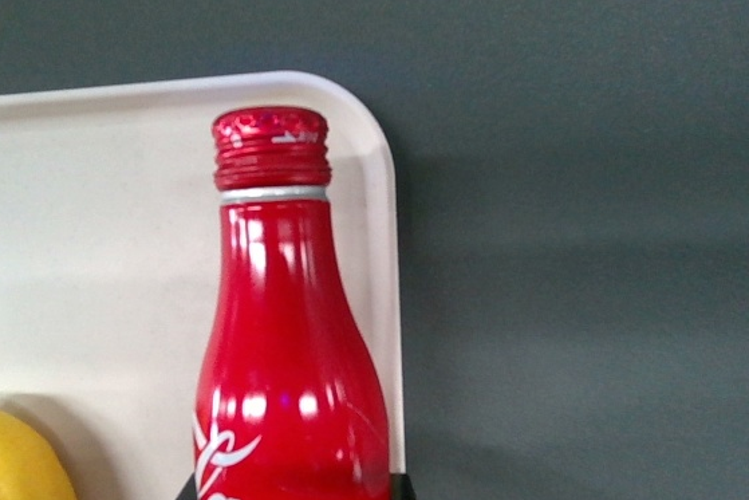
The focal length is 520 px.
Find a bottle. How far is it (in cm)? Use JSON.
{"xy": [291, 426], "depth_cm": 11.4}
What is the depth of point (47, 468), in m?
0.173
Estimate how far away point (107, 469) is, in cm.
19.9
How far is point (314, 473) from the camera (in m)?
0.115
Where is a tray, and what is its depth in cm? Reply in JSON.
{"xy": [56, 225], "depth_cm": 18.7}
